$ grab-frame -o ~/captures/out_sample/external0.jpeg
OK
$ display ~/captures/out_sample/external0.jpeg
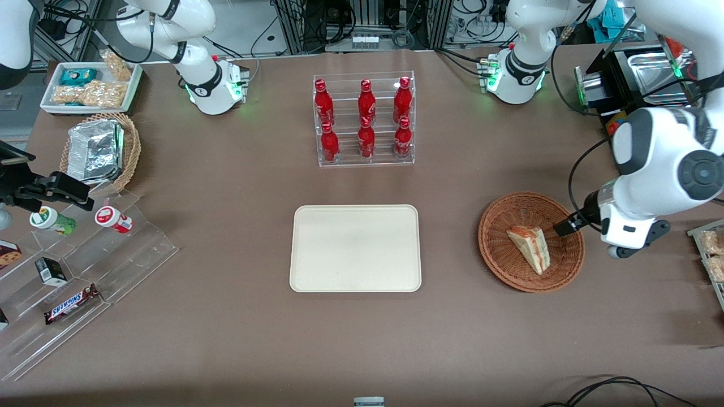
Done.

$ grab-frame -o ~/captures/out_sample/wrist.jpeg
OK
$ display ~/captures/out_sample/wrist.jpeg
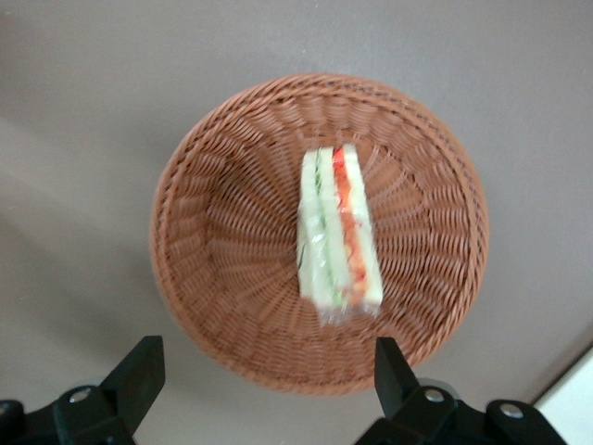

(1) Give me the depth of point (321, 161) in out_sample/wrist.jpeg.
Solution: 31.4 cm.
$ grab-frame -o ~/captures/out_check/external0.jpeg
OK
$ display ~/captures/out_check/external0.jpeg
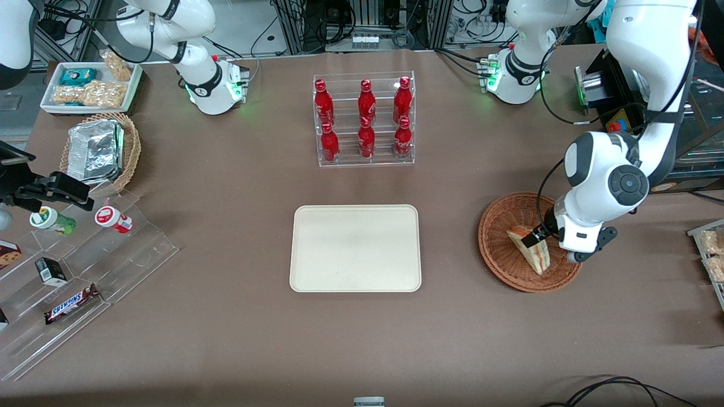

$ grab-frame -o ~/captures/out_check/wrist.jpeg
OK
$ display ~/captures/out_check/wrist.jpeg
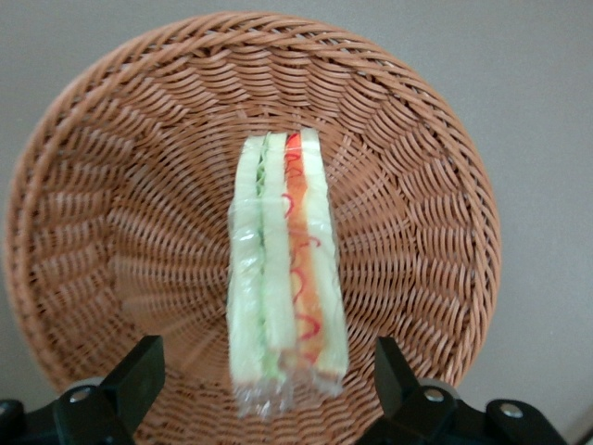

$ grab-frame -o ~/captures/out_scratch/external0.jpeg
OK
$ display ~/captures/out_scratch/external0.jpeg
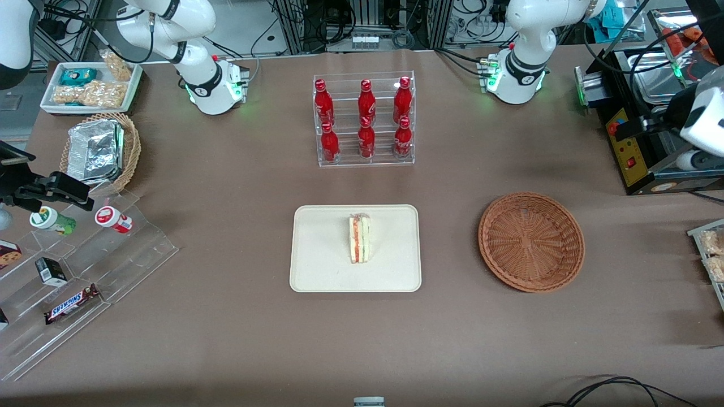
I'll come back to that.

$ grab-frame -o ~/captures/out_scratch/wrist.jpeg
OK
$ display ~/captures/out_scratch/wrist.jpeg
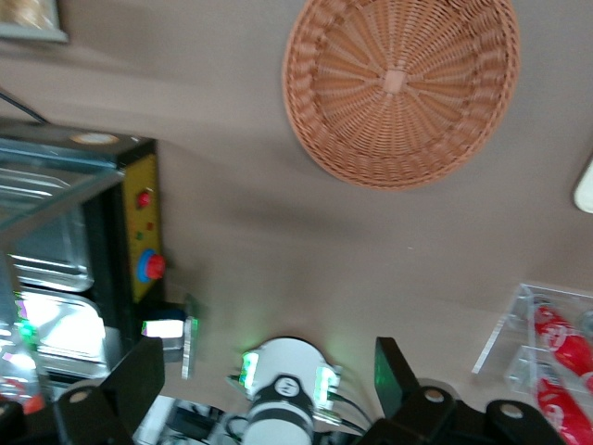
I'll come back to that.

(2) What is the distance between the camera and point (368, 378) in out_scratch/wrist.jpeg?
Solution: 75.1 cm.
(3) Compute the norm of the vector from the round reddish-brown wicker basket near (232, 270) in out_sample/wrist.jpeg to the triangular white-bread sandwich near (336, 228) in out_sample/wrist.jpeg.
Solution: 14.1 cm.
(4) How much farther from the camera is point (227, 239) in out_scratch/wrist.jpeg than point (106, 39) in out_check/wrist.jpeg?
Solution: 41.3 cm.
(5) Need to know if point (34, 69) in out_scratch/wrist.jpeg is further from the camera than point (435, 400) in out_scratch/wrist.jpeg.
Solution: Yes.
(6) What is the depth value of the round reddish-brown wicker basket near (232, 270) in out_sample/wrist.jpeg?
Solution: 36.1 cm.
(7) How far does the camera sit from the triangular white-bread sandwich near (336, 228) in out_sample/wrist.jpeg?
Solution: 26.6 cm.
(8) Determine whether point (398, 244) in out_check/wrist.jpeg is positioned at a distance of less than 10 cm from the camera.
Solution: No.
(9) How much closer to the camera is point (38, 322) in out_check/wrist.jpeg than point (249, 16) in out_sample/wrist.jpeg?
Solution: 9.4 cm.
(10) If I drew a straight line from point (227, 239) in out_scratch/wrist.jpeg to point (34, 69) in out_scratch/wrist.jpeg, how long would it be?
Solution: 39.7 cm.
